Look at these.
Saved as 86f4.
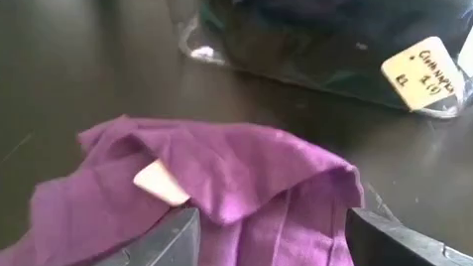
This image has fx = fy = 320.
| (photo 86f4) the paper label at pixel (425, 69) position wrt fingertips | 10.1 centimeters right, 4.1 centimeters up, 11.2 centimeters forward. |
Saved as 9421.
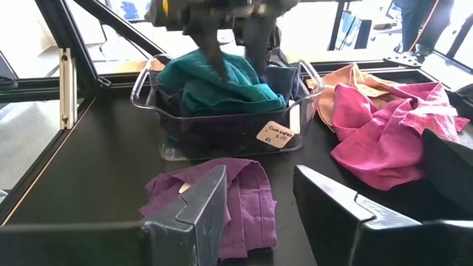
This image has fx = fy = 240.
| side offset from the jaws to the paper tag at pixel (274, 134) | 3.5 centimeters right. |
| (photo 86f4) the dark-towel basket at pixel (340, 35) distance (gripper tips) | 14.3 centimeters. |
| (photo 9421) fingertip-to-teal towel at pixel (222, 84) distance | 20.7 centimeters. |
